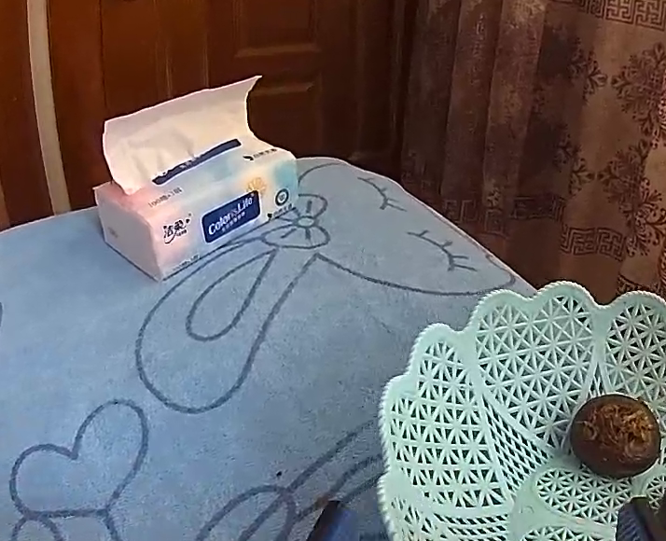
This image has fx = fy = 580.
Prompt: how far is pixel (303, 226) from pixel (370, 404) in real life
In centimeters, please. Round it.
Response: It's about 18 cm.

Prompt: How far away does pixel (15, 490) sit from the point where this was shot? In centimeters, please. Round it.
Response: It's roughly 23 cm from the lens.

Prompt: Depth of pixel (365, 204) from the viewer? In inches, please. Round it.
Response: Looks like 17 in.

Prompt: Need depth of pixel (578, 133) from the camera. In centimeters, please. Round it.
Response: The camera is 82 cm from pixel (578, 133).

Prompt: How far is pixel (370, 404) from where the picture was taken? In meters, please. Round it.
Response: Close to 0.26 m.

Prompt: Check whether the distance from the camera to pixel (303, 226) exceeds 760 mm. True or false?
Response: false

